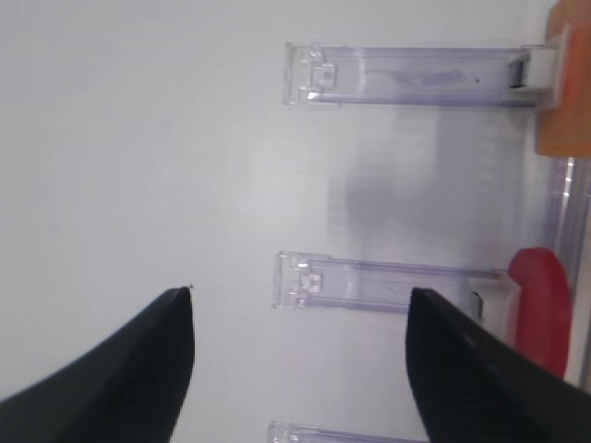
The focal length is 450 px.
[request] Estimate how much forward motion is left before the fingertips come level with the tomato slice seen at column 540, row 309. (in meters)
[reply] 0.087 meters
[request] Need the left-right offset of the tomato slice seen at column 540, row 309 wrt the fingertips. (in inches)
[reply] right 4.8 inches
